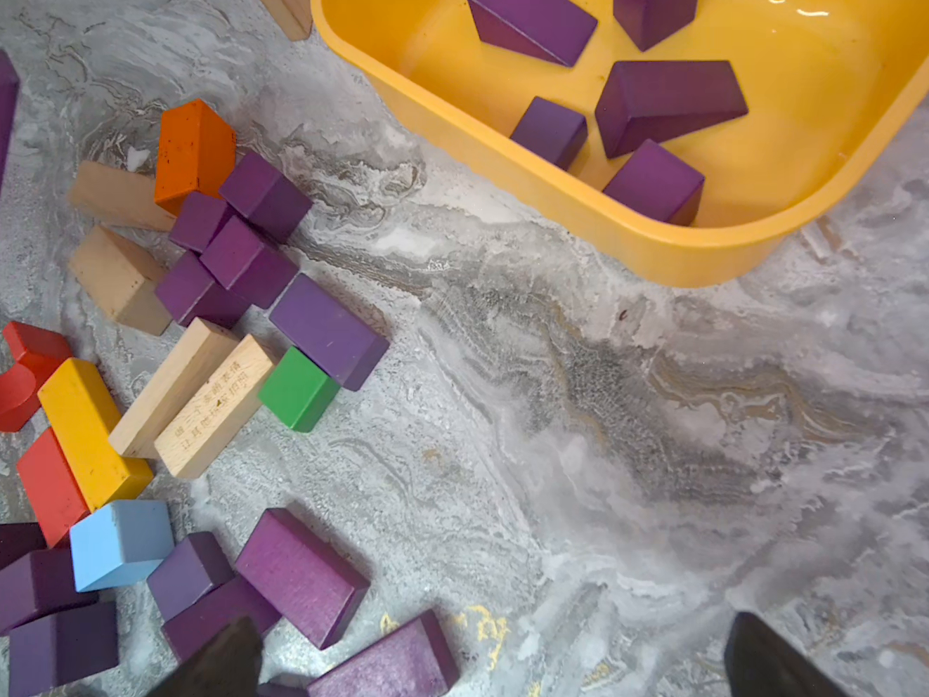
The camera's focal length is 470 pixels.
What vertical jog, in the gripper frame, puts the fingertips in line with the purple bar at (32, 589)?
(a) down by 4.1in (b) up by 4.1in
(a) down by 4.1in
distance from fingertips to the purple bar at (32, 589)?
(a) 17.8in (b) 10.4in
(b) 10.4in
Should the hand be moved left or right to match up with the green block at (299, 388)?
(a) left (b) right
(a) left
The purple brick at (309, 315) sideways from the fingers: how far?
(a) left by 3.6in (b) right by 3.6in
(a) left by 3.6in
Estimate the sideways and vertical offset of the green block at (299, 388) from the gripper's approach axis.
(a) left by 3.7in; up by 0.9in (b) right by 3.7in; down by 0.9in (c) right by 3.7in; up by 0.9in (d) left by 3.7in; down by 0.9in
(d) left by 3.7in; down by 0.9in
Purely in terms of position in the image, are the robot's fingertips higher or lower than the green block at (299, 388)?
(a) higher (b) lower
(b) lower
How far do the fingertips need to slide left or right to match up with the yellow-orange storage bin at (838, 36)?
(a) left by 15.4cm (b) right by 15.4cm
(b) right by 15.4cm
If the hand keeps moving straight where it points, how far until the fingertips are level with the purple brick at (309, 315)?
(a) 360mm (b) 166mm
(b) 166mm
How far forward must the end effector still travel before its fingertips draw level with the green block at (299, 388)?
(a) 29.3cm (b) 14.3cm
(b) 14.3cm
